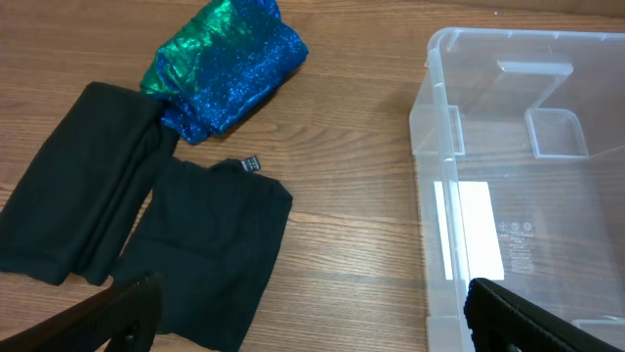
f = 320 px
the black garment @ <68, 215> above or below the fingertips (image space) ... above
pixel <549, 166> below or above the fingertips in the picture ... above
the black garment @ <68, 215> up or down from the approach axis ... down
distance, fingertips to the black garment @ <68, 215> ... 36.5cm
